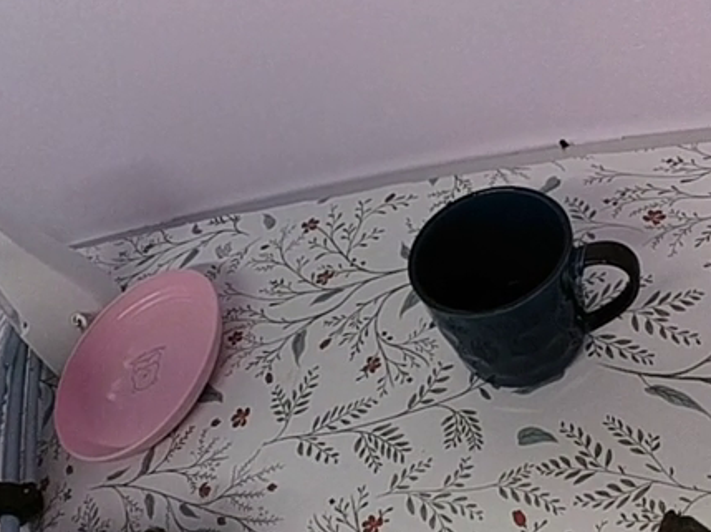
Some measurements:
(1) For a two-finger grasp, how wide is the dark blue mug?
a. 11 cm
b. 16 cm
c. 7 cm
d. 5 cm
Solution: a. 11 cm
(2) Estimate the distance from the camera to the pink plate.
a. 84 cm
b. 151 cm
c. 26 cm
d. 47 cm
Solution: d. 47 cm
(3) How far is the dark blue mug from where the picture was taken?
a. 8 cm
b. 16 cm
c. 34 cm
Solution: c. 34 cm
